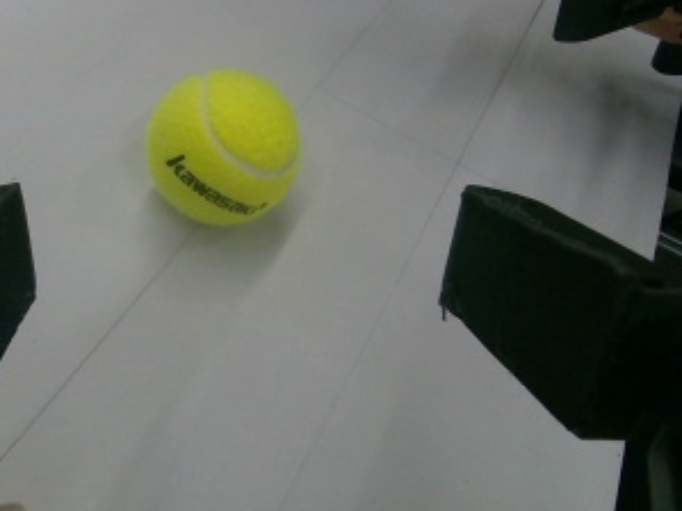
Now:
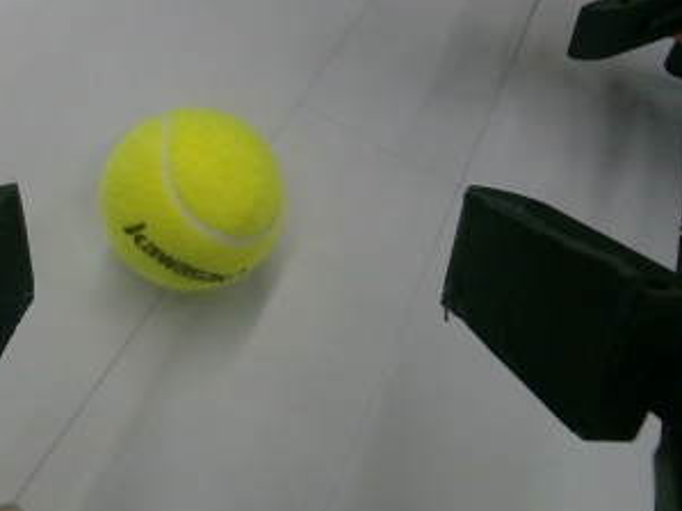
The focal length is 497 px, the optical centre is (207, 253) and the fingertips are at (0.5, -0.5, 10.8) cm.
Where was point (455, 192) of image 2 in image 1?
[453, 168]
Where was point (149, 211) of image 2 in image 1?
[188, 144]
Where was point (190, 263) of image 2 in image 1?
[220, 190]
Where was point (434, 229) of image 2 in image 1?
[434, 195]
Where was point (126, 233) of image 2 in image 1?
[168, 166]
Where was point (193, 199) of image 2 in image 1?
[225, 134]
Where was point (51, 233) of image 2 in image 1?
[98, 182]
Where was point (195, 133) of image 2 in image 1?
[228, 84]
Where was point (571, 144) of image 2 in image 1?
[564, 134]
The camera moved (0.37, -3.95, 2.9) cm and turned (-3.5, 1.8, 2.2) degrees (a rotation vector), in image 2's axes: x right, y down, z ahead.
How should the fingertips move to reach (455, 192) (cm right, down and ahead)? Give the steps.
In image 1: (453, 168)
Lens distortion: small
With the camera's turn undone = (453, 168) rotated by (3.5, -1.8, -2.2) degrees = (433, 129)
Parallax in y = 129 - 192 = -63 px
Pixels from centre = 129 - 253 = -124 px
Depth = (focal length * move down - pixels from centre * move ahead) / parallax = (497 * (-3.95) - (-124) * 2.9) / (-63) = (-1963.15 - (-359.6)) / (-63) = -1603.55 / (-63) = 25.5 cm
Right of the camera = (x - centre x) * depth / focal length = (455 - 207) * 25.5 / 497 = 12.7 cm
Down from the camera = (y - centre y) * depth / focal length = (192 - 253) * 25.5 / 497 = -3.1 cm
Offset = (right, down, depth) - fingertips = (12.7, -3.1, 25.5) - (0.5, -0.5, 10.8) = (12.2, -2.6, 14.7) cm
Is that point where the fingertips would close? no
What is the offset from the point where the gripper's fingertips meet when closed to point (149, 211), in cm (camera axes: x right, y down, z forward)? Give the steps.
In image 1: (188, 144)
Lens distortion: small
With the camera's turn undone = (188, 144) rotated by (3.5, -1.8, -2.2) degrees = (167, 113)
Parallax in y = 113 - 211 = -98 px
Pixels from centre = 113 - 253 = -140 px
Depth = (focal length * move down - pixels from centre * move ahead) / parallax = (497 * (-3.95) - (-140) * 2.9) / (-98) = (-1963.15 - (-406)) / (-98) = -1557.15 / (-98) = 15.9 cm
Right of the camera = (x - centre x) * depth / focal length = (149 - 207) * 15.9 / 497 = -1.9 cm
Down from the camera = (y - centre y) * depth / focal length = (211 - 253) * 15.9 / 497 = -1.3 cm
Offset = (right, down, depth) - fingertips = (-1.9, -1.3, 15.9) - (0.5, -0.5, 10.8) = (-2.4, -0.8, 5.1) cm
Is that point where the fingertips would close? no
